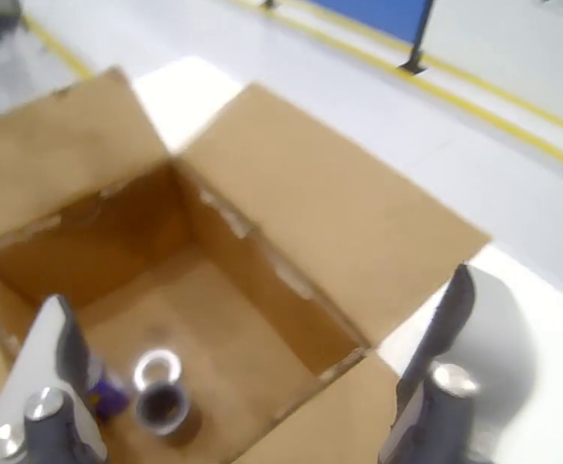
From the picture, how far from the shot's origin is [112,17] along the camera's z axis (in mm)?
3085

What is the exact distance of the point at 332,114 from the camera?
87.27 inches

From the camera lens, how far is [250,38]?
2845 millimetres

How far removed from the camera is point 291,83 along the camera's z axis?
2.44m

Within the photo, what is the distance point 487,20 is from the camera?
2133 millimetres

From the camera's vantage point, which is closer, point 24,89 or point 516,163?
point 516,163

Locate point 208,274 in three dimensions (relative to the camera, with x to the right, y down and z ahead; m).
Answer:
(-0.103, 0.060, 0.490)

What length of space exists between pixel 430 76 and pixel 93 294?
2.57 meters

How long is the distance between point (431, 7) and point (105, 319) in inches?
103.09

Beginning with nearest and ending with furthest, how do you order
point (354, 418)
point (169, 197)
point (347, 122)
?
point (354, 418) → point (169, 197) → point (347, 122)

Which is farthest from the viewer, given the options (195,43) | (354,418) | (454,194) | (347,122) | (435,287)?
(195,43)

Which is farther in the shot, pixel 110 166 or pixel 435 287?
pixel 110 166

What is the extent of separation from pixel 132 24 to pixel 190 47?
0.67 metres

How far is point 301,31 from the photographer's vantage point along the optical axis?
9.602 ft

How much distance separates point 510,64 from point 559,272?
4.193ft

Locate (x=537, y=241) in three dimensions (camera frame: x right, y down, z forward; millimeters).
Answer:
(1089, 41, 1591)

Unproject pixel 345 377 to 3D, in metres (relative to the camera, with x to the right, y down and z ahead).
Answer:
(0.044, 0.102, 0.245)

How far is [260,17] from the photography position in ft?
10.12

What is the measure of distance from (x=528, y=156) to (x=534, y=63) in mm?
513

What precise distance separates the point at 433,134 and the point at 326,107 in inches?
24.52

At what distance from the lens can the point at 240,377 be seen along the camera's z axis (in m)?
0.40

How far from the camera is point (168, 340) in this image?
428mm

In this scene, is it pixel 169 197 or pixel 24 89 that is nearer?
pixel 169 197
